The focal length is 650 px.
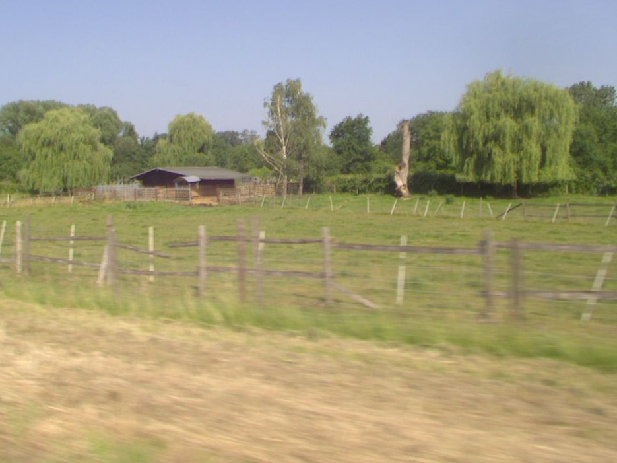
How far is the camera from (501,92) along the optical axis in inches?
2650

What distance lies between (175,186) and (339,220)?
36.1 m

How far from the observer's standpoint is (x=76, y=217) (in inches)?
2059

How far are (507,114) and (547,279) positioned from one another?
52697 mm

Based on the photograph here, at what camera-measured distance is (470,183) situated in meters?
74.9

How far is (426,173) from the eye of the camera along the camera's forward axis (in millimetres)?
76935

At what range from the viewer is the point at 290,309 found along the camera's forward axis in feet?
40.1

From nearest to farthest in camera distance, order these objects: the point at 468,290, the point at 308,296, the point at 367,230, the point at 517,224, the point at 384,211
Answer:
1. the point at 308,296
2. the point at 468,290
3. the point at 367,230
4. the point at 517,224
5. the point at 384,211

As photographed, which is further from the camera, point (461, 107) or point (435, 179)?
point (435, 179)

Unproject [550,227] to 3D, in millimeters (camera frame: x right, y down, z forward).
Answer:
(14278, -293, 40407)

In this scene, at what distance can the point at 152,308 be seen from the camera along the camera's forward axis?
38.6 ft

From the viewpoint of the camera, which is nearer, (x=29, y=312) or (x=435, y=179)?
(x=29, y=312)

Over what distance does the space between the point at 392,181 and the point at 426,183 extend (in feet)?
13.3

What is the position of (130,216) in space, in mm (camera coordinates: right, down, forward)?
(-14921, -1134, 53012)

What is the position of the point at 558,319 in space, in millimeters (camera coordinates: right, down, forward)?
(4009, 1343, 11099)

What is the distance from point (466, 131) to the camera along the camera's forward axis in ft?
224

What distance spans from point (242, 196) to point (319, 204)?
12.2 meters

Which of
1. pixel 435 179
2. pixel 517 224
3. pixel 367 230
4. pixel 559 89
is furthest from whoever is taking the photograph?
pixel 435 179

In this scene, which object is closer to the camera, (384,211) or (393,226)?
(393,226)

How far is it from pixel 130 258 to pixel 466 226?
26.5 m

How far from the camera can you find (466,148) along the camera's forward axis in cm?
6957

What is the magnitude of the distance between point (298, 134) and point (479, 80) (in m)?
21.4

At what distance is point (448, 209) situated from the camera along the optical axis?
56962mm
